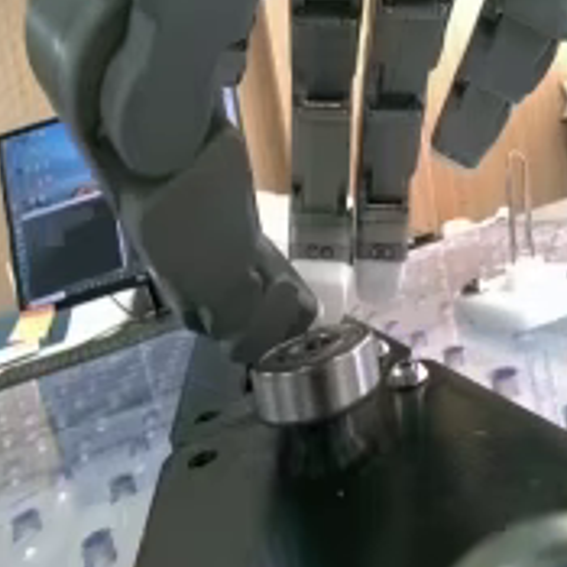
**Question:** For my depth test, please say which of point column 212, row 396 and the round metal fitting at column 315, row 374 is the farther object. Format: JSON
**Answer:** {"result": "point column 212, row 396"}

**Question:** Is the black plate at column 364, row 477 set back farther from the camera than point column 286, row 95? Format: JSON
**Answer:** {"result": false}

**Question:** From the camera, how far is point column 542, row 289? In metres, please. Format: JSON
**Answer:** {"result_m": 0.139}

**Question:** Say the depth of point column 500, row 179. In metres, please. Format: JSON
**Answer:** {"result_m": 2.721}

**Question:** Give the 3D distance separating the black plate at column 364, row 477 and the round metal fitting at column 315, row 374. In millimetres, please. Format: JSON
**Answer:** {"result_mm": 15}

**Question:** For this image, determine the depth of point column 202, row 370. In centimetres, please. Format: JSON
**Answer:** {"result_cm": 17.2}

